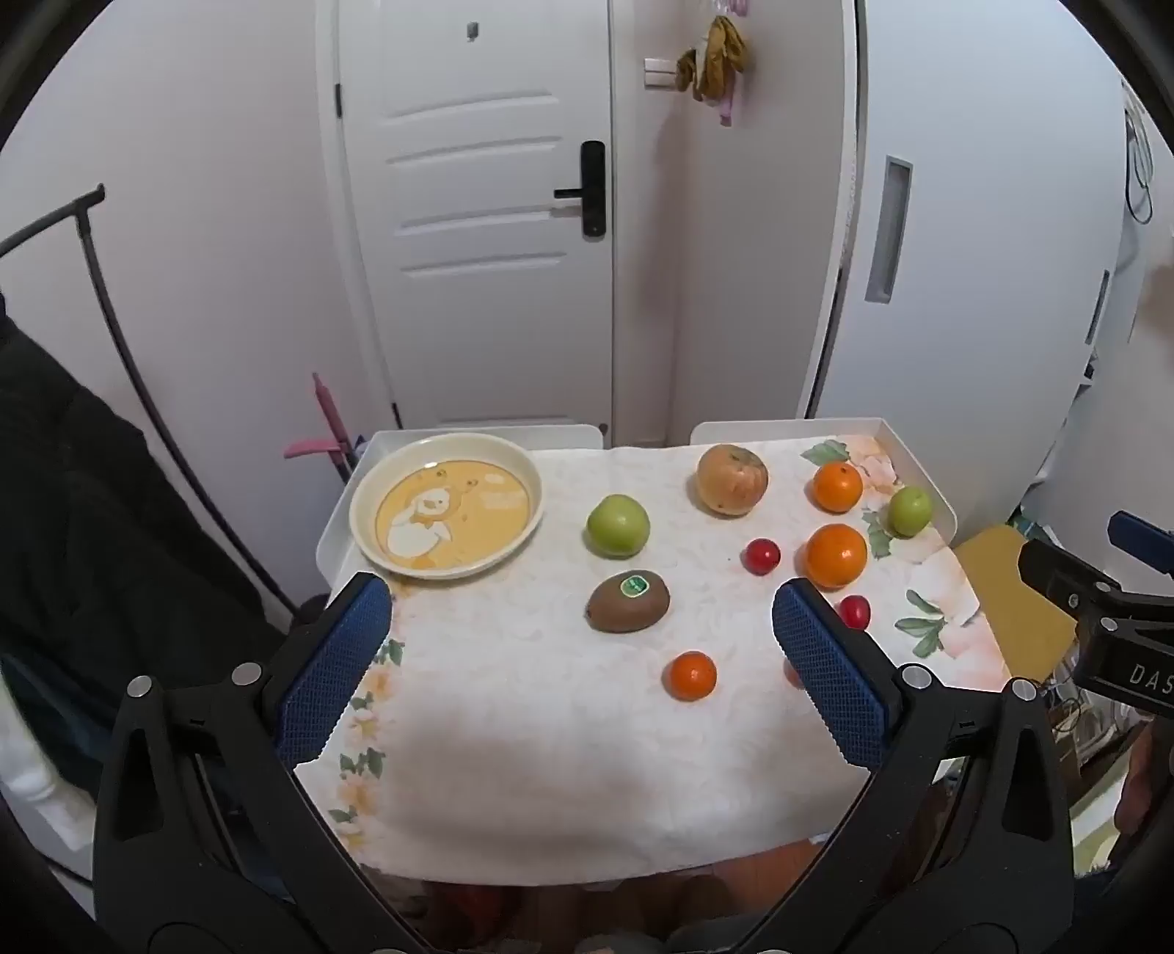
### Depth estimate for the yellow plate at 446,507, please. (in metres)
It's about 0.471 metres away.

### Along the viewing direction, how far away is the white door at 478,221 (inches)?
I'd say 44.0 inches.

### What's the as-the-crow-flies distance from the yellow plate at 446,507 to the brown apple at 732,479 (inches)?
Estimated: 11.8 inches.

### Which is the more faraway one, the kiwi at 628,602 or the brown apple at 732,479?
The brown apple is deeper.

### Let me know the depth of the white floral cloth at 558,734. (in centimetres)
It's roughly 31.0 centimetres from the lens.

